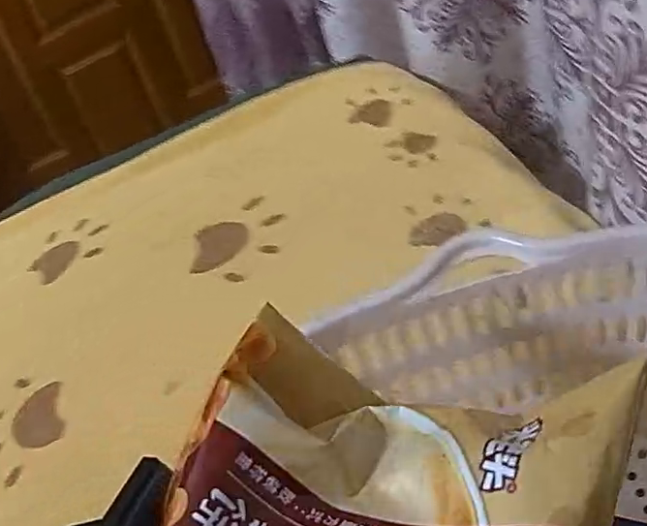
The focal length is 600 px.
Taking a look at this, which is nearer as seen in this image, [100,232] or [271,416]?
[271,416]

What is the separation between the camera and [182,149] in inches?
17.15

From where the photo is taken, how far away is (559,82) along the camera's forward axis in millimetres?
358

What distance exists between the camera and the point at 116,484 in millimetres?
238

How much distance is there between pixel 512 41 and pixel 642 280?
13.84 inches

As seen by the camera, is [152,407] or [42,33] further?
[42,33]

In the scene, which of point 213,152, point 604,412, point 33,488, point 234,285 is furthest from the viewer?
point 213,152

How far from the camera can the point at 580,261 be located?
16.1cm

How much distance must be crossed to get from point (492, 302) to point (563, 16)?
235mm

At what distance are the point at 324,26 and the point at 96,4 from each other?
738mm

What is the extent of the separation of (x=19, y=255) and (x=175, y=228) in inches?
5.65

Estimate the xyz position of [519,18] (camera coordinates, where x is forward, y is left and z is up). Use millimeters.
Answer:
(439, -157, 202)

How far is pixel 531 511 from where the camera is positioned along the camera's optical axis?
77 millimetres

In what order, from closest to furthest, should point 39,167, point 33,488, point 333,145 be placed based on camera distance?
point 33,488
point 333,145
point 39,167

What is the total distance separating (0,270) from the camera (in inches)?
15.81

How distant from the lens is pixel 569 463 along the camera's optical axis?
0.08 meters

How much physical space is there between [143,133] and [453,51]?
1.00 meters

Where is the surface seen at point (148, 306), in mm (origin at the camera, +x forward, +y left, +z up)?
(319, 97, -23)

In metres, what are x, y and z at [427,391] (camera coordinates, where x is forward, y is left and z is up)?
(0.184, -0.033, -0.041)

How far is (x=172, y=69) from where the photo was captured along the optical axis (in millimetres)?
1227

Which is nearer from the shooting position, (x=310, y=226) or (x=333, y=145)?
(x=310, y=226)

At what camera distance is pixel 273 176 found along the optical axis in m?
0.38

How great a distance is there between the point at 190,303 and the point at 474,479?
0.25 metres
